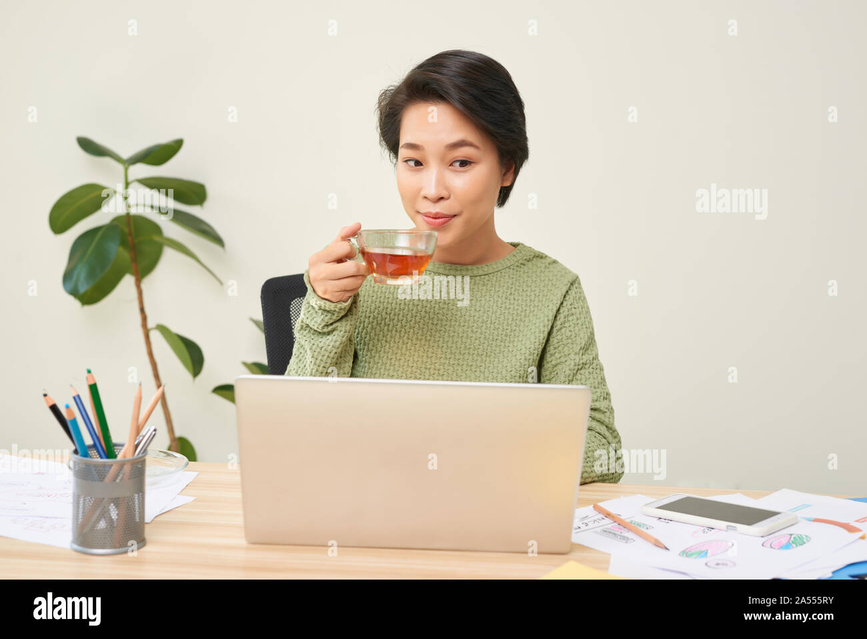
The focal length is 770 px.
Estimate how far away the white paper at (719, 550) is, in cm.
96.5
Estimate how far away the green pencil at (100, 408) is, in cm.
93.5
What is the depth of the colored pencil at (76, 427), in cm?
90.4
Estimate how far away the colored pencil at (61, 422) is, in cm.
92.7
